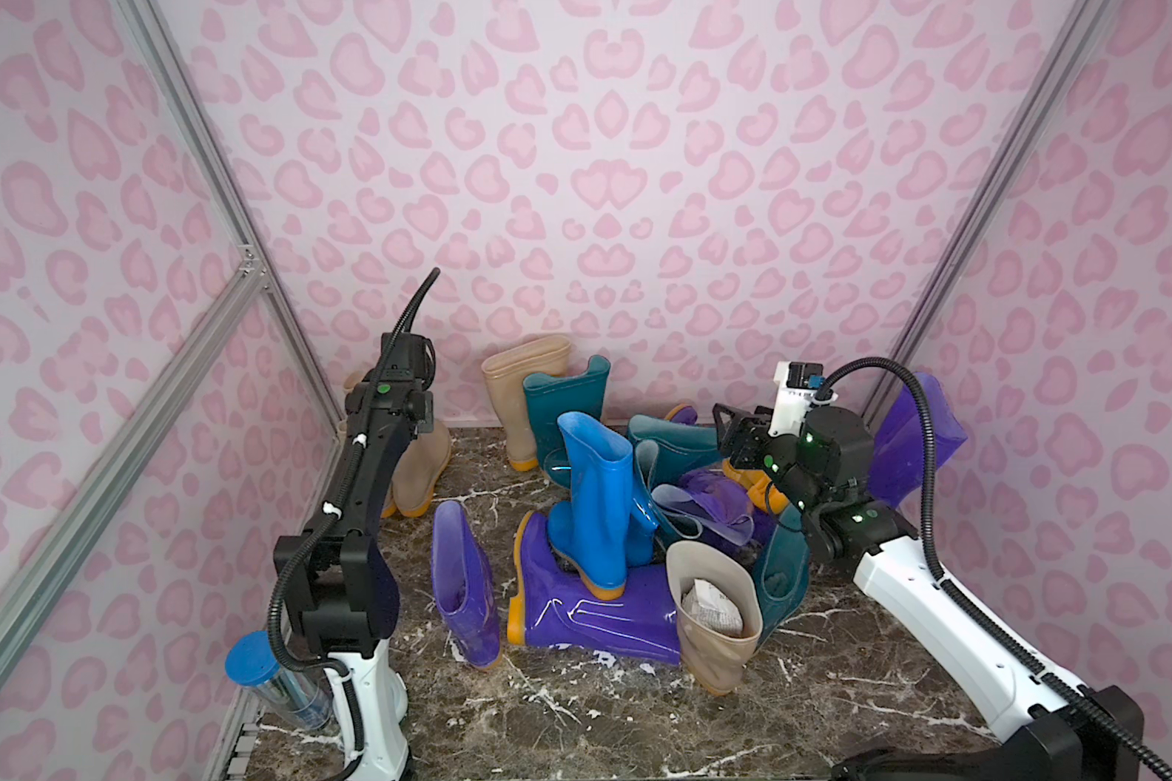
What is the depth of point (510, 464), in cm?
114.8
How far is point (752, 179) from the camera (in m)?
0.888
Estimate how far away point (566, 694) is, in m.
0.864
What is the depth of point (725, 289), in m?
1.033
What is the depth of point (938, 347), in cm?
104.3
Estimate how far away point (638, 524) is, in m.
0.838
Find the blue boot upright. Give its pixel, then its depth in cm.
(603, 529), 81.0 cm
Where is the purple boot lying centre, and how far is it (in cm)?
(550, 607), 87.7 cm
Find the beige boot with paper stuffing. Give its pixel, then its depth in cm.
(716, 589), 74.8 cm
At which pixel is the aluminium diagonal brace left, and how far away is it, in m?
(34, 583), 0.548 m
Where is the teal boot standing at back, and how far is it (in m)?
(549, 396), 0.942 m
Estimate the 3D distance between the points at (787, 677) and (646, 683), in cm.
22.4
